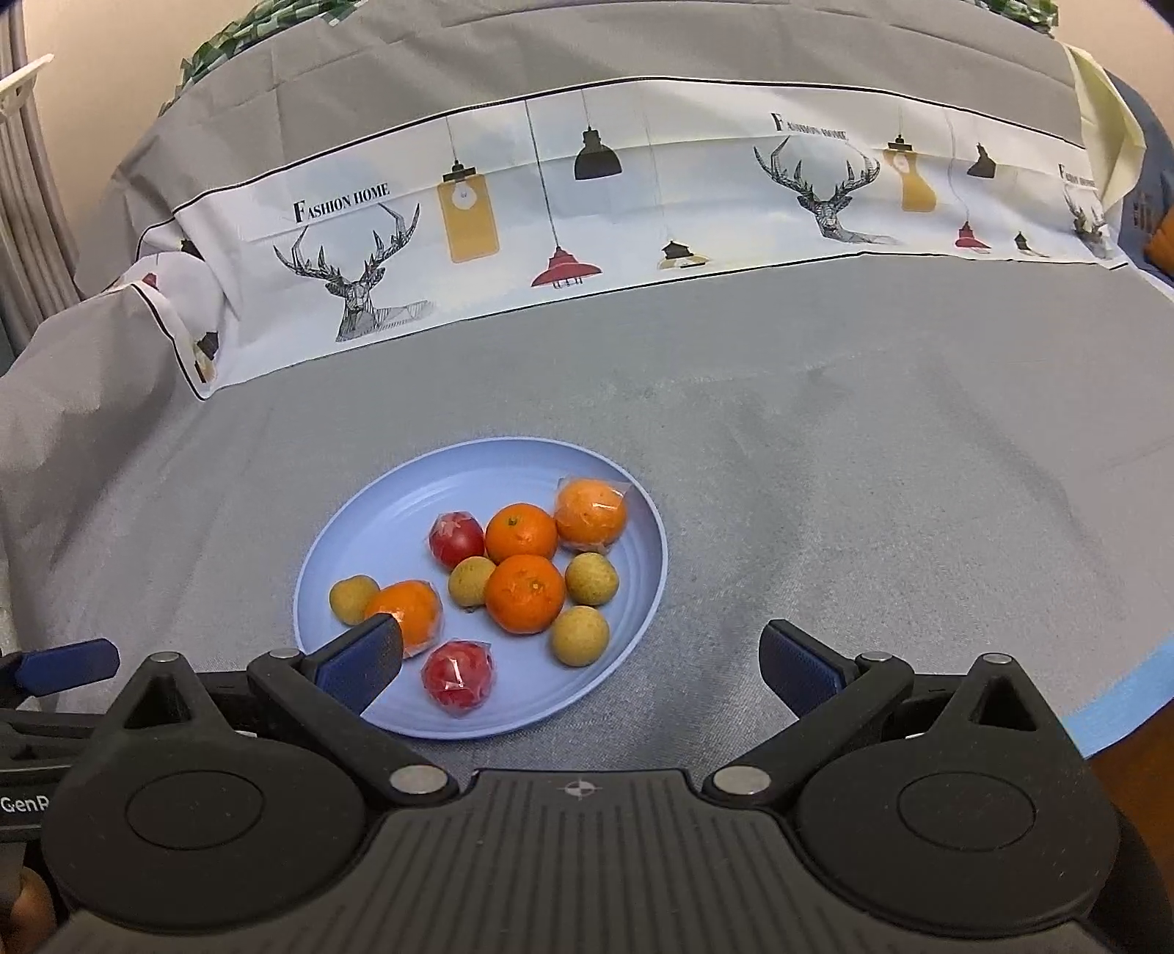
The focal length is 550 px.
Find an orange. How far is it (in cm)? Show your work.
Pixel: (523, 591)
Edges: (485, 594), (565, 594)
Apparent span = 565 − 485 = 80 px
Real span ≈ 3.8 cm
Depth = focal length × real span / apparent span = 550 × 3.8 / 80 = 26.1 cm
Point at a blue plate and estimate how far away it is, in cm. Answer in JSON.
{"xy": [376, 534], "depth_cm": 32.3}
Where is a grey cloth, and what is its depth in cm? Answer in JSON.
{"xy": [923, 459], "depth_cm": 31.0}
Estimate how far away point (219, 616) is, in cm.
29.3
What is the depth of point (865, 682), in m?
0.079
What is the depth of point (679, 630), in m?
0.250
